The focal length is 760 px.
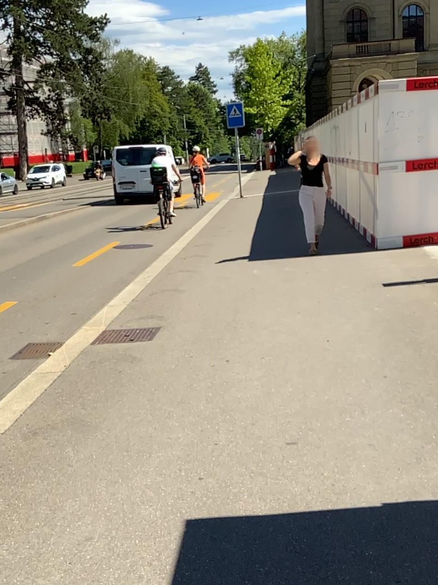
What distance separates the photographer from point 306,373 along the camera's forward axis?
4.80m

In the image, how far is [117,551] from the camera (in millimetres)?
2797

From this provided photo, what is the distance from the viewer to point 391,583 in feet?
8.13

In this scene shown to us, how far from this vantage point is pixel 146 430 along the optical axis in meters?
4.03

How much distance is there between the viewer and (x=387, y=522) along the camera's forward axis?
2859 millimetres

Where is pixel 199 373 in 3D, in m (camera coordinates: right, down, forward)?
(-0.13, 0.53, 4.93)

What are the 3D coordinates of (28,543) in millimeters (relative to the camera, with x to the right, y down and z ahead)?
(-743, 983, 2902)

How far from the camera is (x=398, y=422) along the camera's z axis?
152 inches

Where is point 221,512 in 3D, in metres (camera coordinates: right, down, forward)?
(0.01, 0.90, 3.05)

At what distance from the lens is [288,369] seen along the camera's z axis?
16.1 ft

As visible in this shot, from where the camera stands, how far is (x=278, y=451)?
3.63 meters

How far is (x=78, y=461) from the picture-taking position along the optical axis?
3.67m
